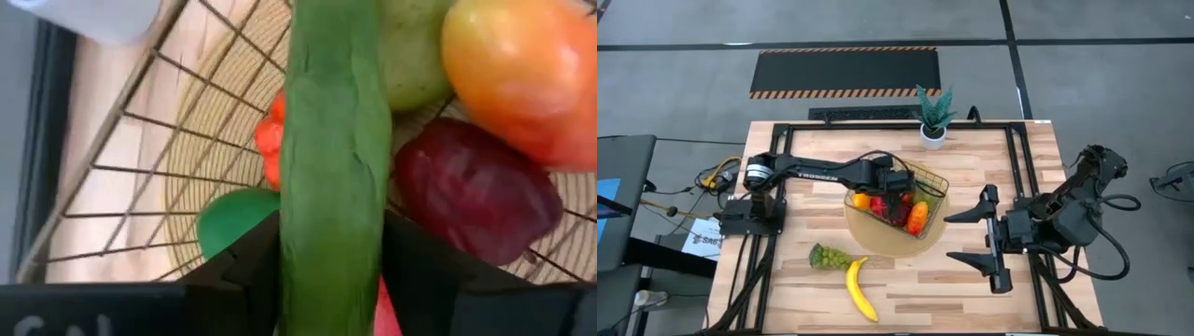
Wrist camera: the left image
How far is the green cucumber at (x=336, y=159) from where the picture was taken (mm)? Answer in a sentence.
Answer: I'd estimate 76mm.
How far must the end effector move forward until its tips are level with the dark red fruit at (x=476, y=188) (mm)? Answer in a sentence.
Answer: I'd say 33mm.
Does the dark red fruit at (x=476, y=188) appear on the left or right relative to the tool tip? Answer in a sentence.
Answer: Pretty sure it's right.
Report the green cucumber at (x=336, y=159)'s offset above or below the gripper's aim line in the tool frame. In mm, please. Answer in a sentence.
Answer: Moving 32mm up aligns it.
